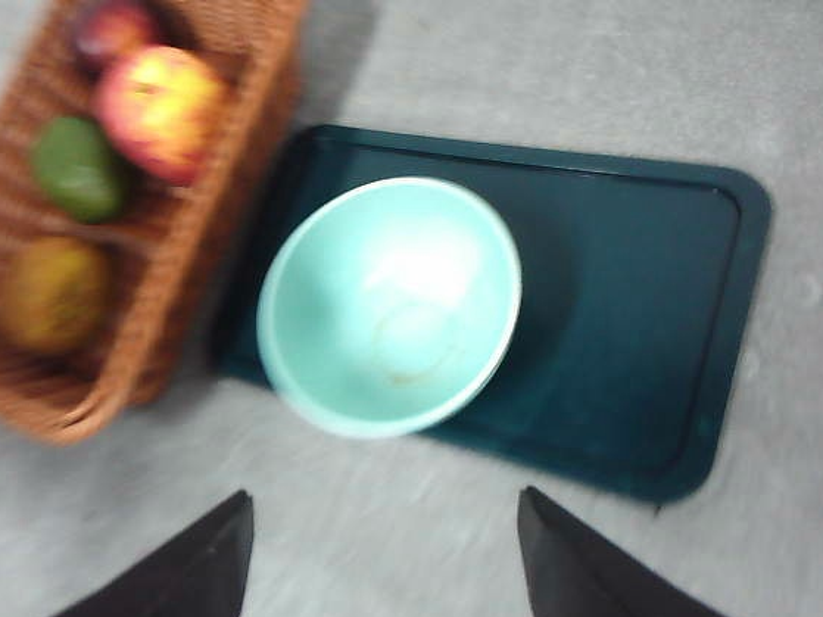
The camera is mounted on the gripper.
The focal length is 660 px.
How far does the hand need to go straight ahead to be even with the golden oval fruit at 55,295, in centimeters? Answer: In the pointing direction, the distance still to close between the jaws and the golden oval fruit at 55,295 is 24.9 cm.
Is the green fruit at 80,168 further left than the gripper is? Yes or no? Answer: Yes
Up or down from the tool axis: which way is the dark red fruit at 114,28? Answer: In the gripper's own frame, pointing straight at the dark red fruit at 114,28 requires the gripper to move up.
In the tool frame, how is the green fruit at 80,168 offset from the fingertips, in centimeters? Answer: Using the gripper's own axes, the move from the fingertips to the green fruit at 80,168 is 17.3 cm to the left, 3.2 cm up and 28.9 cm forward.
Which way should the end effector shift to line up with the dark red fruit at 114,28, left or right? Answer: The dark red fruit at 114,28 is positioned to the gripper's left.
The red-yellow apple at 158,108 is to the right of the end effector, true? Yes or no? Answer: No
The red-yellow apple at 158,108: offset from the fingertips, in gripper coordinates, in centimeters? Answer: The hand-frame displacement from the fingertips to the red-yellow apple at 158,108 is 12.0 cm to the left, 6.5 cm up and 27.3 cm forward.
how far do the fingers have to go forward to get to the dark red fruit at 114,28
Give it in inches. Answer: Along where the gripper points, the separation between its tips and the dark red fruit at 114,28 is 13.4 in.
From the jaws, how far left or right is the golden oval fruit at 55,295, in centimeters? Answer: To line the gripper up with the golden oval fruit at 55,295, it needs to move 18.0 cm to the left.
